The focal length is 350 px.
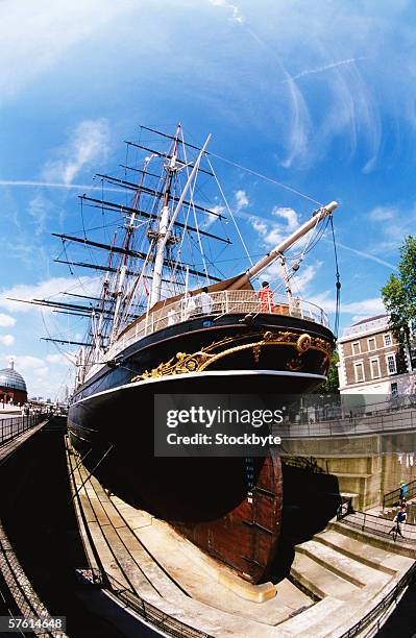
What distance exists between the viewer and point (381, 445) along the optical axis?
1647 centimetres

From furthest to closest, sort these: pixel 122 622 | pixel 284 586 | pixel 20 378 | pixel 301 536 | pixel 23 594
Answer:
pixel 20 378 → pixel 301 536 → pixel 284 586 → pixel 122 622 → pixel 23 594

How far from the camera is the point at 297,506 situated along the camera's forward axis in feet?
53.1

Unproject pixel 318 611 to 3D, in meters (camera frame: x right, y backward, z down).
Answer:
(2.53, -8.12, 6.70)

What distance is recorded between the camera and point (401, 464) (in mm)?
14797

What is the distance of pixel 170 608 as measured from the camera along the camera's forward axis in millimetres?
8008

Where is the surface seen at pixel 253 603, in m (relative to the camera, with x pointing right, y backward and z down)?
(1.16, -8.93, 7.16)

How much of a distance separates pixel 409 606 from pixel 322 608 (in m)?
1.85

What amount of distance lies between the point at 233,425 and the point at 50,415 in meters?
59.6

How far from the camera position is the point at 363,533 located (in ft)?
38.0

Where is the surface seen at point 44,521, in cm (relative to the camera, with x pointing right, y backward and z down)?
(-558, -1209, 691)

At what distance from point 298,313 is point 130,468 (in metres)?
8.50

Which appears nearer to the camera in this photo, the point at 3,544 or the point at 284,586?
the point at 3,544

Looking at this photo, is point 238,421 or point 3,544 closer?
point 3,544

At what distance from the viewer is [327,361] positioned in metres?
10.6

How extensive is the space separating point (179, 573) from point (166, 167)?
18243mm

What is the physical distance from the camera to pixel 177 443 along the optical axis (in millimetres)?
10422

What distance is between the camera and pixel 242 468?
10062mm

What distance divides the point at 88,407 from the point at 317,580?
458 inches

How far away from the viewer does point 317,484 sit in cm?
1780

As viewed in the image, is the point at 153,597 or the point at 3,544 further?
the point at 153,597

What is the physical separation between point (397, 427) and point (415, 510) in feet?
21.7

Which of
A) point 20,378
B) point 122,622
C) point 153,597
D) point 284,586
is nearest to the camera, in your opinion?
point 122,622
